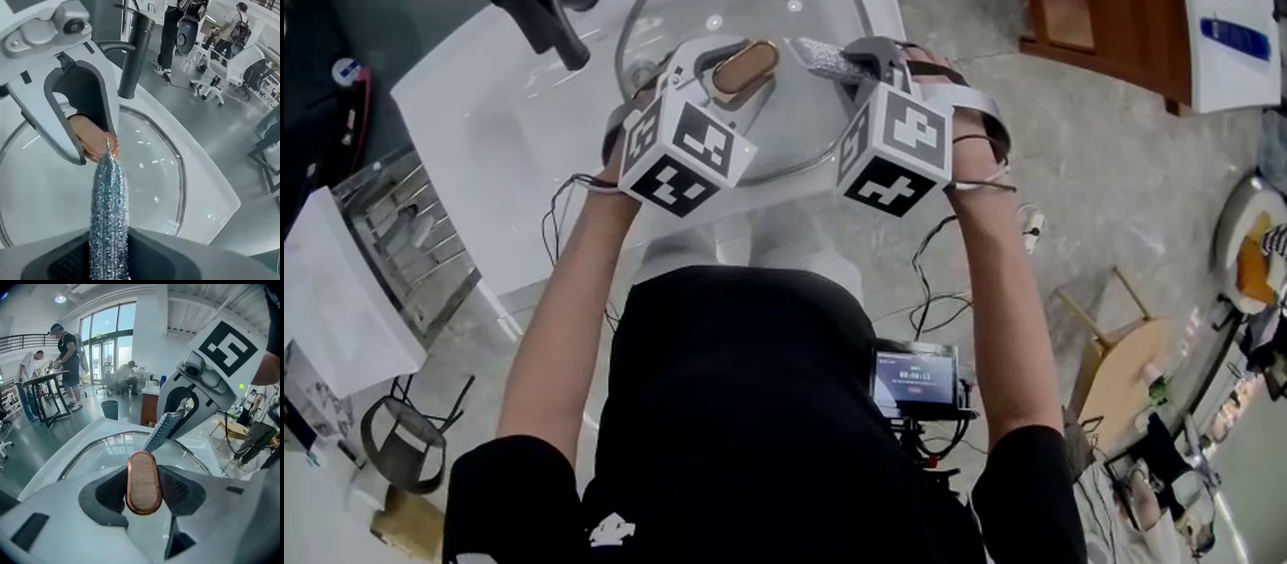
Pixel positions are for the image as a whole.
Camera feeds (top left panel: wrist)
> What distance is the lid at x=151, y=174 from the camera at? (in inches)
about 8.4 in
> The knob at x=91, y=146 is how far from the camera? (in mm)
about 123 mm
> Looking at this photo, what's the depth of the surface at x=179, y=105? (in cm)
about 160.5 cm
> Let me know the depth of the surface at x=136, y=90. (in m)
about 0.361 m
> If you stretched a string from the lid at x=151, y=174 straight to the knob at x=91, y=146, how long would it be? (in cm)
about 12.4 cm
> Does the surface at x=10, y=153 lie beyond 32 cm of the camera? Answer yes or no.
no
